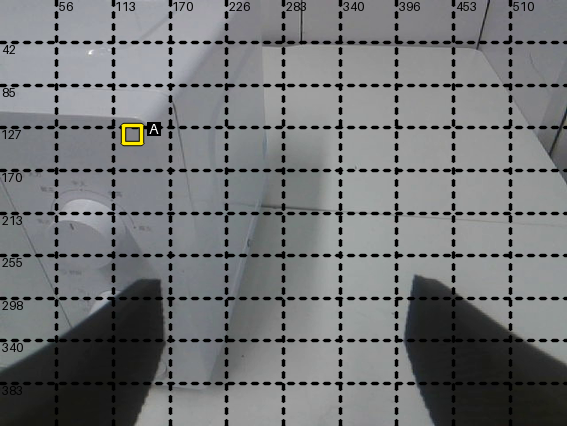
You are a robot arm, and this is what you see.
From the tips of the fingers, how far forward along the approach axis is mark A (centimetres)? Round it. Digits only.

12

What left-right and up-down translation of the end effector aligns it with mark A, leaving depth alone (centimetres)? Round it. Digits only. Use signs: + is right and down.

[-7, -2]

